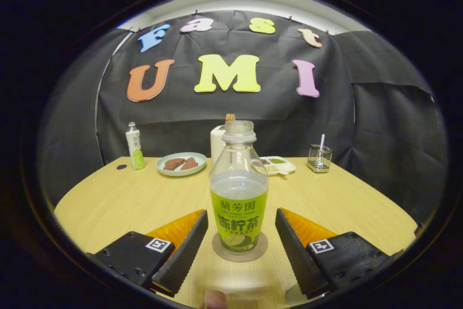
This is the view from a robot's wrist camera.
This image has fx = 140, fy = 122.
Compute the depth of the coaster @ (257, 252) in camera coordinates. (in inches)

Depth: 6.4 inches.

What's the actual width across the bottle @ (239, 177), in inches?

roughly 2.2 inches

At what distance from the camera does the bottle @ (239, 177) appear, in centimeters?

The depth is 12.5 centimeters.

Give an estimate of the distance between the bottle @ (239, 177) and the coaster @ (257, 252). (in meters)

About 0.156 meters, straight-line.

